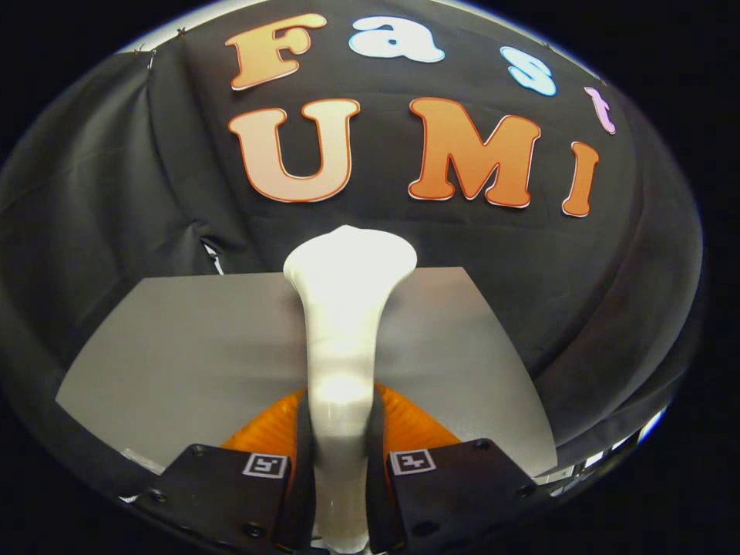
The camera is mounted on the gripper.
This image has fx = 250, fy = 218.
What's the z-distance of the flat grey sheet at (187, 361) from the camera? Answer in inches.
That's 7.0 inches.
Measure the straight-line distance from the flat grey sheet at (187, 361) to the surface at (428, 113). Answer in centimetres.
Close to 71.3 centimetres.
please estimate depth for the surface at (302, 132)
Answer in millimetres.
It's 533 millimetres away.
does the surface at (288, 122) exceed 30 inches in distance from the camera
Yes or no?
No
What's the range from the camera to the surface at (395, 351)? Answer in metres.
Somewhere near 0.210 metres.
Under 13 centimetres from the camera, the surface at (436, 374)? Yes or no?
No
